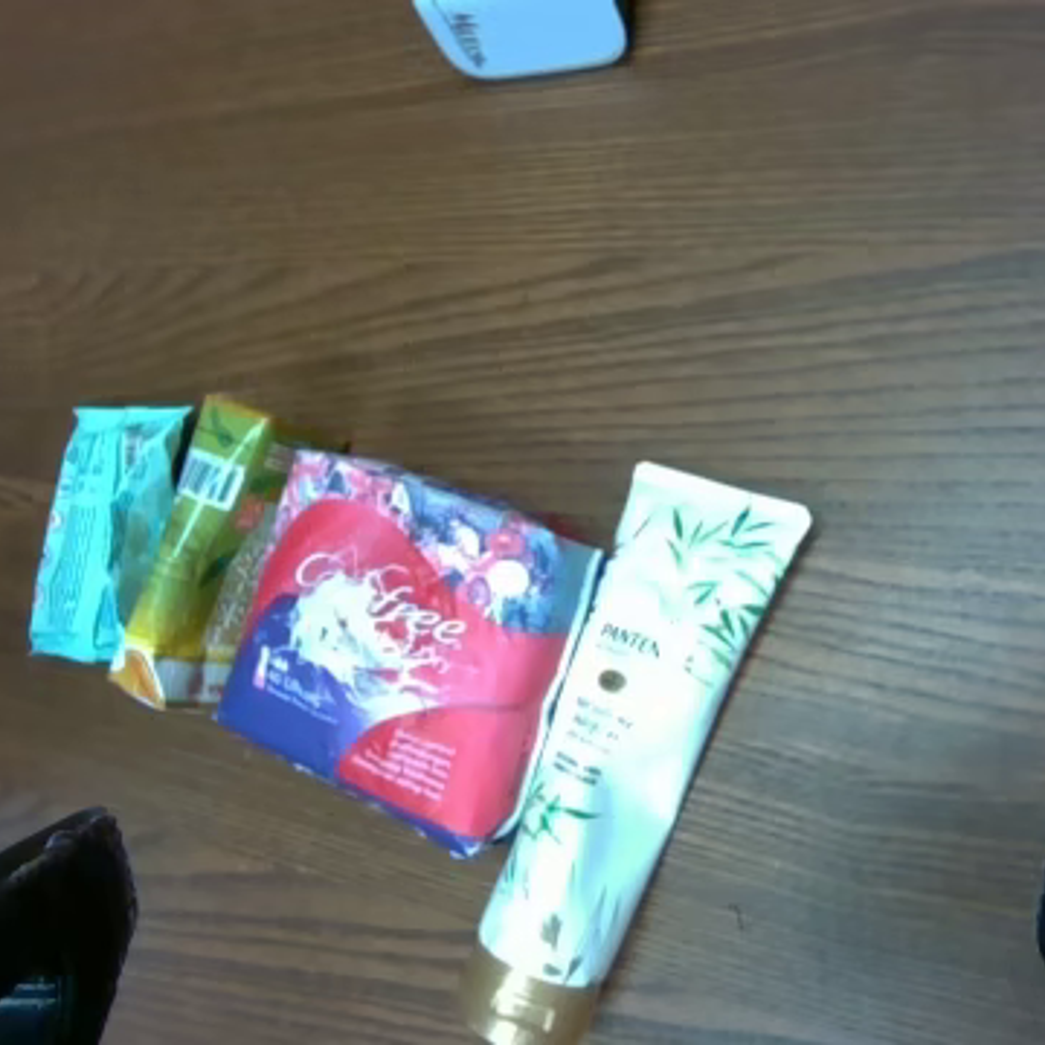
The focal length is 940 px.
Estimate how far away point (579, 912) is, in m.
0.321
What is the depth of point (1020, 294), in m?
0.337
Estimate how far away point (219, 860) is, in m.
0.432
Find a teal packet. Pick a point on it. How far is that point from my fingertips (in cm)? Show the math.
Where the fingertips would meet: pixel (578, 864), depth ~ 9.5 cm
Teal packet: pixel (114, 492), depth ~ 46.0 cm
Ahead = object depth - fingertip depth = 46.0 - 9.5 = 36.5 cm
Right of the fingertips ~ -22.8 cm
Down from the fingertips ~ -4.8 cm
Distance = sqrt(ahead**2 + right**2 + down**2) = sqrt(36.5**2 + (-22.8)**2 + (-4.8)**2) = 43.3 cm
